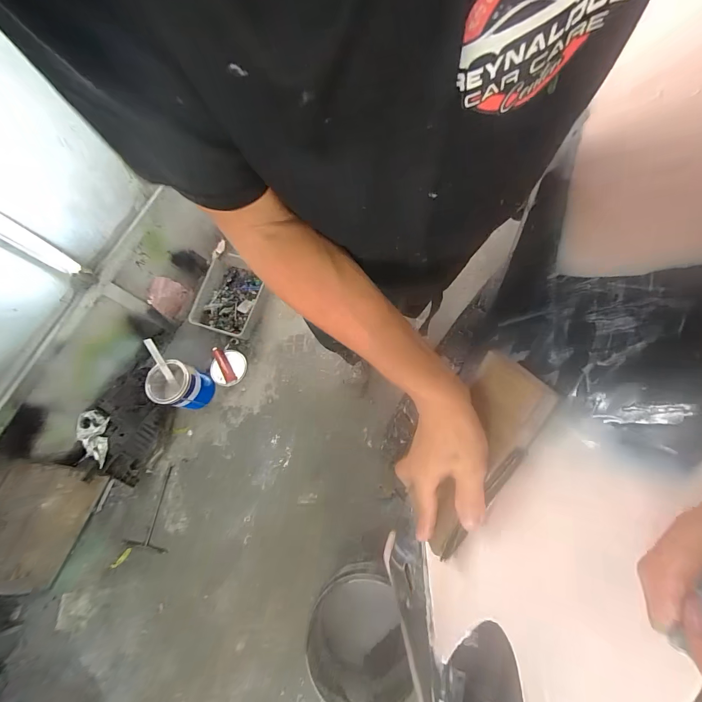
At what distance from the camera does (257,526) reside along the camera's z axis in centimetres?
132.1

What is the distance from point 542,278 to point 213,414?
1.496m

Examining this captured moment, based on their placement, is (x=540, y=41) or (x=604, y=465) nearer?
(x=540, y=41)

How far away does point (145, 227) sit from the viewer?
4.430 ft

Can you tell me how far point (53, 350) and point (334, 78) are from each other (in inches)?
54.88

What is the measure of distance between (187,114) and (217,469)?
1.442 metres

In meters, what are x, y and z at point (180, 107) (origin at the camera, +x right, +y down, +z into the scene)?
(-0.097, -0.139, 0.190)

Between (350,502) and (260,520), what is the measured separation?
15.13 inches

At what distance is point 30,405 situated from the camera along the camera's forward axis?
116.3 centimetres

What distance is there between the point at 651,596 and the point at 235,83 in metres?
0.355

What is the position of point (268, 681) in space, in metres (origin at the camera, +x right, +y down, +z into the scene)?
(-0.278, 1.119, 1.124)

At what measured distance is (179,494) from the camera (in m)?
1.398

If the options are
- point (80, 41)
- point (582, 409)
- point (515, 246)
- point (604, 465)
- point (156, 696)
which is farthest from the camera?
point (156, 696)

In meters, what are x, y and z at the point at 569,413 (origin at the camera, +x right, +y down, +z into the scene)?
(0.176, 0.051, 0.268)

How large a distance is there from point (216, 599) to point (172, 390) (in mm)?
812

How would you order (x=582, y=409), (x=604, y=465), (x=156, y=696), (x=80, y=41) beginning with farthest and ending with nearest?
(x=156, y=696)
(x=582, y=409)
(x=604, y=465)
(x=80, y=41)

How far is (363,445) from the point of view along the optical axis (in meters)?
1.360

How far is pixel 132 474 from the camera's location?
4.369 ft

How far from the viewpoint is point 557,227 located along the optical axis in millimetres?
349

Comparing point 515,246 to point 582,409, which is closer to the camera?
point 582,409

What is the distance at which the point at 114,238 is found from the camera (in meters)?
1.196

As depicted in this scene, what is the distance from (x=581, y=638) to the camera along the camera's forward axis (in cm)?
23.0

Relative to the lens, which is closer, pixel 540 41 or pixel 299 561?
pixel 540 41
